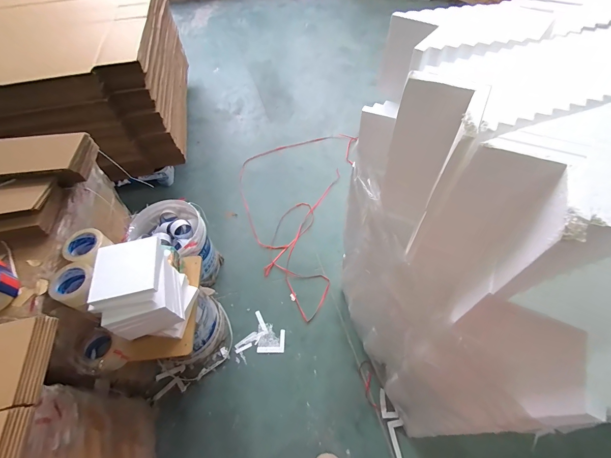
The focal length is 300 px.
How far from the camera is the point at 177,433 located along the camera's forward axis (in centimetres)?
121.4

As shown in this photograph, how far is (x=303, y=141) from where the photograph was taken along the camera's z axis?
7.151ft

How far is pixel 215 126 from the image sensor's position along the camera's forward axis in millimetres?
2244

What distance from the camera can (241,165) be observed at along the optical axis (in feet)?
6.828

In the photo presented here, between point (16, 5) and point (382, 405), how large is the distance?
2.320 metres

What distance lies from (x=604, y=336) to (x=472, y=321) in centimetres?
15.2

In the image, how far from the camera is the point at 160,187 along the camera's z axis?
75.16 inches

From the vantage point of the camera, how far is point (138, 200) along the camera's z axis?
1.891 m

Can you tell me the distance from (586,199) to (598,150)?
9.3 cm

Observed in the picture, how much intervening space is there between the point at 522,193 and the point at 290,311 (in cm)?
123.3

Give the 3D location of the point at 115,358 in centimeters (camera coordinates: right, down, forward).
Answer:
(-57.9, 39.2, 92.0)

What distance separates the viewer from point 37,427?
669 millimetres

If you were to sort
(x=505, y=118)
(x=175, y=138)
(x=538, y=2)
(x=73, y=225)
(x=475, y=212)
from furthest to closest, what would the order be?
(x=175, y=138)
(x=73, y=225)
(x=538, y=2)
(x=475, y=212)
(x=505, y=118)

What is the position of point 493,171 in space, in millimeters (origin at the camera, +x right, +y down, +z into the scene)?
(239, -74, 380)

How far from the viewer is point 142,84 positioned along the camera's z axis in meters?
1.367

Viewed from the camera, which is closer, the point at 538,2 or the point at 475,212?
the point at 475,212

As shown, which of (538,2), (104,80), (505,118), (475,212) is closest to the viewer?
(505,118)

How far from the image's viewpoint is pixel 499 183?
38.9 cm

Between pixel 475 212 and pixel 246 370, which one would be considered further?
pixel 246 370

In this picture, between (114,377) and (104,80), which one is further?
(104,80)

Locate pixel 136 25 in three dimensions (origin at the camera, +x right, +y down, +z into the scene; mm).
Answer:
(-830, -1000, 1447)

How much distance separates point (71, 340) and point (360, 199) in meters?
0.889

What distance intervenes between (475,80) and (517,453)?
4.838 feet
